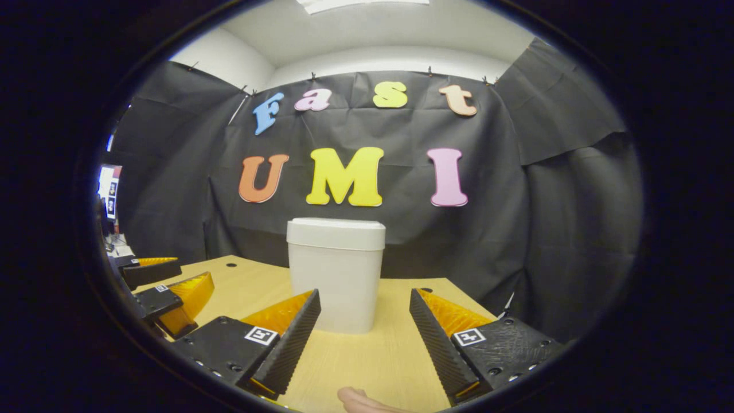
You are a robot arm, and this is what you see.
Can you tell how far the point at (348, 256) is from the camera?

13.2 in

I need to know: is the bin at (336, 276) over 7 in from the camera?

yes

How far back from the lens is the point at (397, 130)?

31.9 in

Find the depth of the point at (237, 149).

34.0 in

